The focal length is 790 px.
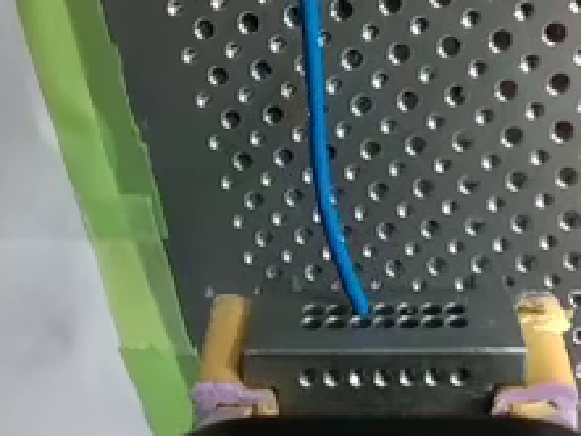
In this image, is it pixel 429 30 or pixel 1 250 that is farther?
pixel 1 250

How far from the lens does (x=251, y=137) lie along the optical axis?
349 millimetres

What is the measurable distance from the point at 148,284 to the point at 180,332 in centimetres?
3.0

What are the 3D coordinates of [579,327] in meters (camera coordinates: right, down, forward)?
(0.130, 0.049, 0.345)

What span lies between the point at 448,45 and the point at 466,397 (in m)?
0.230

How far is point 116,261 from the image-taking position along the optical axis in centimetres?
40.8

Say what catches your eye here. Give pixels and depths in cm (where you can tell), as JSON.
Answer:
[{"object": "connector", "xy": [387, 353], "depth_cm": 9.5}, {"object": "blue cable", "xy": [311, 72]}]

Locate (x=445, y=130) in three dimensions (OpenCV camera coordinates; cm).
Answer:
(6.3, -3.6, 31.8)

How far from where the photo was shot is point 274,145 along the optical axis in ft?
1.137

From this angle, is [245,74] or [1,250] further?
[1,250]

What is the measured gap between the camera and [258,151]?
0.350 meters

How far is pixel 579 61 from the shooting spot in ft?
0.951

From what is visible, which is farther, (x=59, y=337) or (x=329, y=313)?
(x=59, y=337)

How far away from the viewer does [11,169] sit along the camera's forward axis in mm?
397

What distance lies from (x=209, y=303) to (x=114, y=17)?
0.145 meters

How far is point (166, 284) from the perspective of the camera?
0.405 meters

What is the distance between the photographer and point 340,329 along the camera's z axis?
0.327 ft

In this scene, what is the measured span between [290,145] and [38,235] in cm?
14.9
